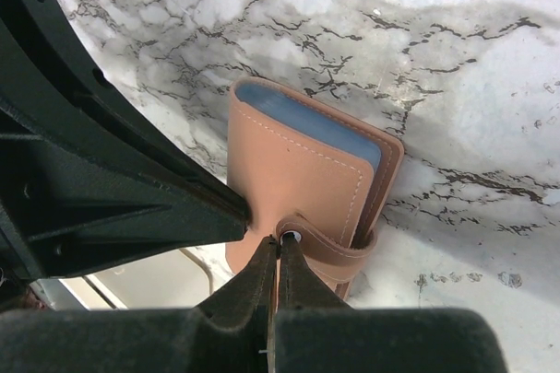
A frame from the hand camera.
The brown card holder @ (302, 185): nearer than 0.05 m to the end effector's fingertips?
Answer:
yes
